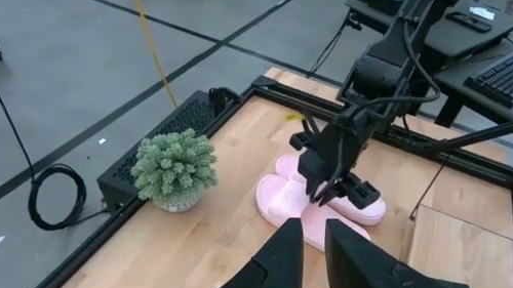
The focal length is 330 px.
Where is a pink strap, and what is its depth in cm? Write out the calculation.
Location: (289, 202)
Opposite edges: (278, 193), (302, 211)
Size in pixels = sqrt((302 - 278)^2 + (211 - 193)^2) = 30 px
Physical size: about 6.1 cm
Distance = focal length * physical size / size in pixels = 330 * 6.1 / 30 = 67.1 cm
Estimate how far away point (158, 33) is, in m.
2.929
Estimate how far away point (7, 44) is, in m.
2.474
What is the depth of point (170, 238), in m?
0.598
